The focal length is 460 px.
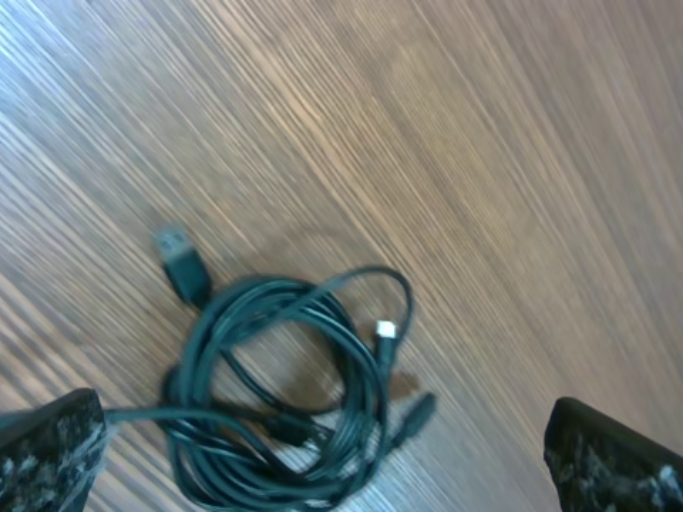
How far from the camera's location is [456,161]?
0.255 metres

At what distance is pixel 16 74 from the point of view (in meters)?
0.157

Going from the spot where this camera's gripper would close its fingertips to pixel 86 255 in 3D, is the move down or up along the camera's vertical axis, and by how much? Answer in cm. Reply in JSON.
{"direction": "up", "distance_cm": 3.4}

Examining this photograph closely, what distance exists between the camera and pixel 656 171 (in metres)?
0.352

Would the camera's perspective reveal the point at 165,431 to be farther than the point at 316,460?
No

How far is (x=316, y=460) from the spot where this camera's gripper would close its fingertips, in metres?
0.126

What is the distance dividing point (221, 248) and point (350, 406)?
0.092 m

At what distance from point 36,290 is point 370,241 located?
5.58 inches

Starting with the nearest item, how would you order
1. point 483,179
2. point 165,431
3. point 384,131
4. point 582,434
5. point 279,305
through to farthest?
point 582,434
point 165,431
point 279,305
point 384,131
point 483,179

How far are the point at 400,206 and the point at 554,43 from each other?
0.533 ft

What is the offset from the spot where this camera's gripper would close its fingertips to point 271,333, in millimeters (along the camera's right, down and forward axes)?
(-28, 0, 108)

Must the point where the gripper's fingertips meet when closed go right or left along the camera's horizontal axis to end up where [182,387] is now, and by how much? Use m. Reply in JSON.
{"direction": "left", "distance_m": 0.057}

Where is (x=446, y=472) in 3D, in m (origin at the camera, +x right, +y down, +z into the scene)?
(0.057, 0.120, 0.254)

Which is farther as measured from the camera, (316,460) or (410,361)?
(410,361)

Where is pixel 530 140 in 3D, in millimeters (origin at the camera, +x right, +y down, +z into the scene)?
(115, -71, 284)

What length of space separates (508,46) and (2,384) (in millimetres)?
300

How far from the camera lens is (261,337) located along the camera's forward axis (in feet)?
0.661

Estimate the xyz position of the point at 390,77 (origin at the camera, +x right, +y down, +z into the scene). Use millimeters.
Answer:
(25, -90, 234)

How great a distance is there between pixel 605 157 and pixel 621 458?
300mm

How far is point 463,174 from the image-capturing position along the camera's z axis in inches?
10.15

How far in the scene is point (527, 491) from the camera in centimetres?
28.6

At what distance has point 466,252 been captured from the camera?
25.9cm

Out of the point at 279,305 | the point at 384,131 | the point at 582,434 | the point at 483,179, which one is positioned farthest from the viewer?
the point at 483,179

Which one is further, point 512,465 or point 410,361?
point 512,465

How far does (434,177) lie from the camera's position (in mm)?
248

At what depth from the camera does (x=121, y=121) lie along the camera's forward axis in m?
0.174

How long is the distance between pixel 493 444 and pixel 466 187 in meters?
0.151
